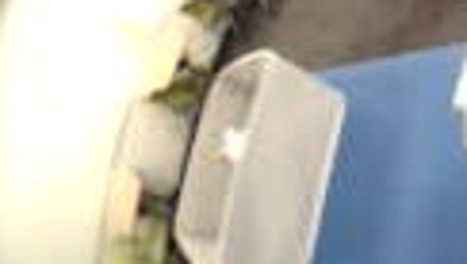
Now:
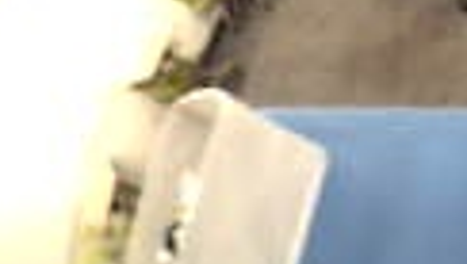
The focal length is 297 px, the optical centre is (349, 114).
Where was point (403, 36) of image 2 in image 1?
[403, 24]
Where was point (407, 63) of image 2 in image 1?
[408, 48]
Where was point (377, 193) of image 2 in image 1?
[386, 115]
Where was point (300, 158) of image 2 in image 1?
[326, 100]
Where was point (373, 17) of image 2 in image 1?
[373, 10]
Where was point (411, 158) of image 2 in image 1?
[410, 85]
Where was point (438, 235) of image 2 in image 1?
[435, 133]
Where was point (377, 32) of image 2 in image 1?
[378, 24]
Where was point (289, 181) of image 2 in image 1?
[317, 117]
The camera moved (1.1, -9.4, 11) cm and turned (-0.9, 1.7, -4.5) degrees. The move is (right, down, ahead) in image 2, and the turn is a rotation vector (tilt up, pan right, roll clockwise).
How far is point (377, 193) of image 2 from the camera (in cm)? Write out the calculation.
Match in image 1: (386, 115)
Lens distortion: small
With the camera's turn undone = (386, 115) rotated by (0.9, -1.7, 4.5) degrees = (377, 113)
Disparity in y = 113 - 193 = -80 px
Pixels from centre = 113 - 114 = -1 px
Depth = (focal length * move down - pixels from centre * move ahead) / disparity = (297 * (-9.4) - (-1) * 11) / (-80) = (-2791.8 - (-11)) / (-80) = -2780.8 / (-80) = 34.8 cm
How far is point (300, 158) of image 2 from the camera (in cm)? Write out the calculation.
Match in image 1: (326, 100)
Lens distortion: small
With the camera's turn undone = (326, 100) rotated by (0.9, -1.7, 4.5) degrees = (318, 93)
Disparity in y = 93 - 158 = -65 px
Pixels from centre = 93 - 114 = -21 px
Depth = (focal length * move down - pixels from centre * move ahead) / disparity = (297 * (-9.4) - (-21) * 11) / (-65) = (-2791.8 - (-231)) / (-65) = -2560.8 / (-65) = 39.4 cm
